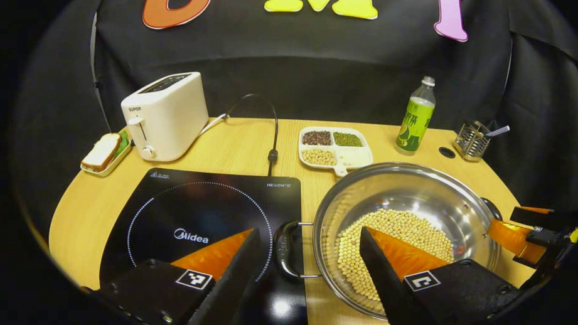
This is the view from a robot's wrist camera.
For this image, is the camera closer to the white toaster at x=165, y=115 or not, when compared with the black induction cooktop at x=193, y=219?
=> no
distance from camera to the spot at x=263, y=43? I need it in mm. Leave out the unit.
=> 490
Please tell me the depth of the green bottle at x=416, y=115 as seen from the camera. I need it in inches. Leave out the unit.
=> 13
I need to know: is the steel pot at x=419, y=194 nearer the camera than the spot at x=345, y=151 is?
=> yes
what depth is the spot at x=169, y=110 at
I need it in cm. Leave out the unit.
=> 33
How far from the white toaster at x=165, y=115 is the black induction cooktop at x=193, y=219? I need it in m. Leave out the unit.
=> 0.23
